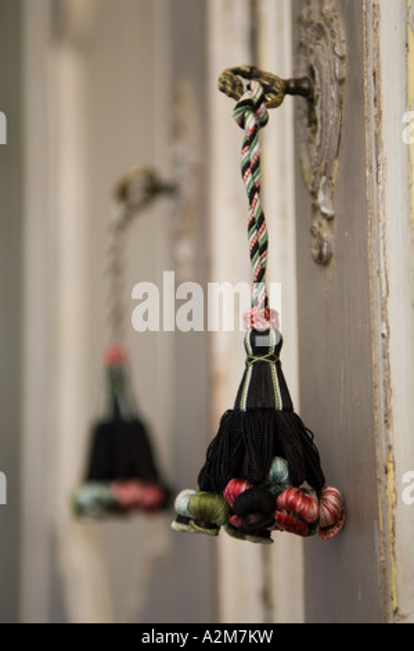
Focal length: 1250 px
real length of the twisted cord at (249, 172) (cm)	11.0
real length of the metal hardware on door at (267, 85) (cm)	4.6
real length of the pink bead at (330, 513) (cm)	2.5
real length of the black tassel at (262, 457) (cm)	9.8
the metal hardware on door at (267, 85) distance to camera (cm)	62.3
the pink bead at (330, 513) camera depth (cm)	60.0
